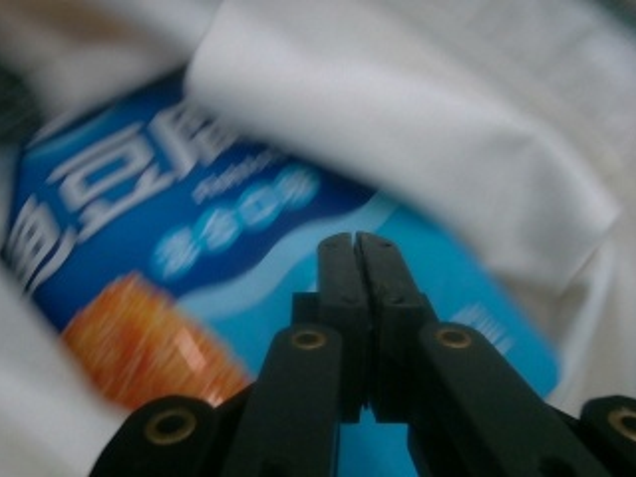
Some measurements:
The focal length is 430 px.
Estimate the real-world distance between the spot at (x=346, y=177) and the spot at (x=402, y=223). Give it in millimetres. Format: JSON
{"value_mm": 27}
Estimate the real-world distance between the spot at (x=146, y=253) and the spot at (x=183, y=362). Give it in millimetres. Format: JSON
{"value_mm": 41}
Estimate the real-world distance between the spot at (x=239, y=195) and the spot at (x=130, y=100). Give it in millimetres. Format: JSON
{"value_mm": 70}
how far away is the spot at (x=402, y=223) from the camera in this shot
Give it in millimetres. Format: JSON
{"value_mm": 158}
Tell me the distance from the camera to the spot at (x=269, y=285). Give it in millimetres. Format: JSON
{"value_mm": 140}
